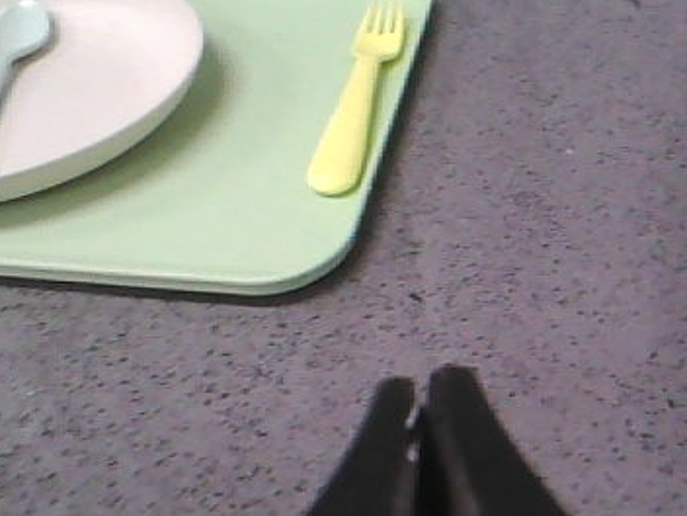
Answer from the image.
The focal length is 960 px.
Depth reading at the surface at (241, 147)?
43.9 cm
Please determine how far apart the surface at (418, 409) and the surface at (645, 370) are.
23.9 cm
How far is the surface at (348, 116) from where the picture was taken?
43.7 cm
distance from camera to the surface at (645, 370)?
32.3 cm
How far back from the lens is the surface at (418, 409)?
10.4 cm
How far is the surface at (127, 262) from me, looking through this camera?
38.5 cm
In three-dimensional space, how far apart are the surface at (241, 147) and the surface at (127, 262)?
8.3 cm
